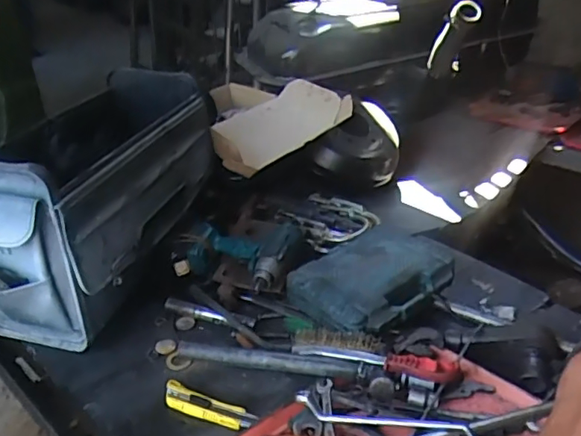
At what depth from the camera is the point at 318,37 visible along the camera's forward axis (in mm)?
1298

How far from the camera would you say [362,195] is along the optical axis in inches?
48.60

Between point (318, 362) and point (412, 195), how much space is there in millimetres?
649

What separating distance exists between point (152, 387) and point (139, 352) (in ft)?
0.26

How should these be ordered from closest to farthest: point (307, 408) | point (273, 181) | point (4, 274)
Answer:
point (307, 408), point (4, 274), point (273, 181)

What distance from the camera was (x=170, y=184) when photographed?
962mm

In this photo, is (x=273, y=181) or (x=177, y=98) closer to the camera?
(x=177, y=98)

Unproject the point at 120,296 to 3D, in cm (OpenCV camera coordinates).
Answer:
(-27.4, 12.7, 86.3)

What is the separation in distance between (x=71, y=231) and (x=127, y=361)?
223mm

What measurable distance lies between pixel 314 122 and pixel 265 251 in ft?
1.32

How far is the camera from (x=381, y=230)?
99.5cm

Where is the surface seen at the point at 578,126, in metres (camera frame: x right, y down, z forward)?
(0.795, -0.253, 1.519)

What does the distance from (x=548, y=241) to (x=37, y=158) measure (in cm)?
133.7

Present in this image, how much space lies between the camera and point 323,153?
1180 mm

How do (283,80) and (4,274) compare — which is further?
(283,80)

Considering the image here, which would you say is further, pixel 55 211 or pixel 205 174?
pixel 205 174

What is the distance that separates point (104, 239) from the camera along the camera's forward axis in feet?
2.62

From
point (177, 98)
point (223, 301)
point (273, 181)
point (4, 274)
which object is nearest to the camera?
point (4, 274)

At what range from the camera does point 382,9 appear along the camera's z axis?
1336 millimetres

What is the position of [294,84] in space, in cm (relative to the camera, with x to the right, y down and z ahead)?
(0.8, -30.7, 124.9)

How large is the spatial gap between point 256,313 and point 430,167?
0.78 meters

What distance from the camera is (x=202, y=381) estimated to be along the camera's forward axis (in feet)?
2.57

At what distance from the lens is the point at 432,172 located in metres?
1.49
